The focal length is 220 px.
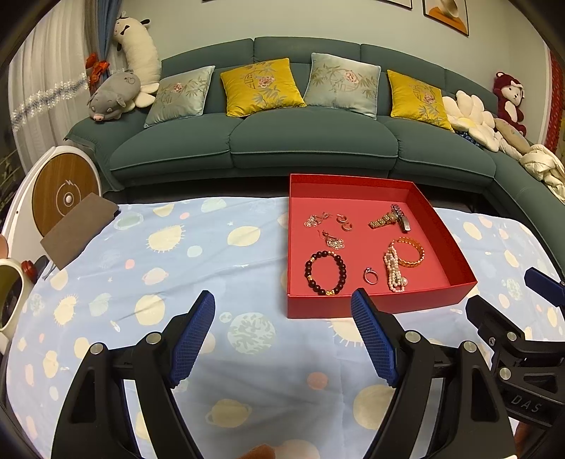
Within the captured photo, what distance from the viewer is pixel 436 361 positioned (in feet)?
0.196

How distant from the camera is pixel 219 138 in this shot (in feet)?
2.682

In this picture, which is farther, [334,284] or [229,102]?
[229,102]

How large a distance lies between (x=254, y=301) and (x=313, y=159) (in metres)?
0.705

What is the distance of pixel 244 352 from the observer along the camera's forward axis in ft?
0.665

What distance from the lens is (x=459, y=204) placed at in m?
1.062

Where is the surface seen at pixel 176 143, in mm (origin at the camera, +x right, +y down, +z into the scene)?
(-476, -413, 821)

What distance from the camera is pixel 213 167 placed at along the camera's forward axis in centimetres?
87.1

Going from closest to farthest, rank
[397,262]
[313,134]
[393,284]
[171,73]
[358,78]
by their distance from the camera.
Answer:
1. [393,284]
2. [397,262]
3. [313,134]
4. [358,78]
5. [171,73]

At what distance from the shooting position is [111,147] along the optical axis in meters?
0.836

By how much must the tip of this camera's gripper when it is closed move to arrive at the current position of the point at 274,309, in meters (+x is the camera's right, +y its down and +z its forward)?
(-0.011, 0.047, 0.110)

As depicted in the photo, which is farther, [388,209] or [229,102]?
[229,102]

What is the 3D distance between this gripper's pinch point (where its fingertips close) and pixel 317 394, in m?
0.125

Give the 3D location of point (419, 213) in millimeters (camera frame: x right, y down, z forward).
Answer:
(245, -44, 340)

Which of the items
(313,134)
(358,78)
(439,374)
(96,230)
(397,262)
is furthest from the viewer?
(358,78)

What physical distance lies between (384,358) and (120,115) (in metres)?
1.453

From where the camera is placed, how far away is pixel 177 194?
116.5cm

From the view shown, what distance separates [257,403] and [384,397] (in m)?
0.124

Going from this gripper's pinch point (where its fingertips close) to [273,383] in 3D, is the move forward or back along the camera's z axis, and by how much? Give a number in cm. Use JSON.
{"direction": "forward", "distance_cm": 4.7}

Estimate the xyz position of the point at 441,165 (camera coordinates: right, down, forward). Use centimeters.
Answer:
(71.4, -32.5, 76.6)

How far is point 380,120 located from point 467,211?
0.790 metres

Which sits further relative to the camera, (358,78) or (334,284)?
(358,78)

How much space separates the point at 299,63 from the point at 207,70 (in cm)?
57.8

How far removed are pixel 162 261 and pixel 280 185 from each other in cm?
95.8

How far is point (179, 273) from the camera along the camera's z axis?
0.277m

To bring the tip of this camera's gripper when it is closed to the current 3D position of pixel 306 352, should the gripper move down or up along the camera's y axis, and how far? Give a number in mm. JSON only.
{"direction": "down", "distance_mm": 83}

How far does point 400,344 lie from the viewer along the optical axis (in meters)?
0.070
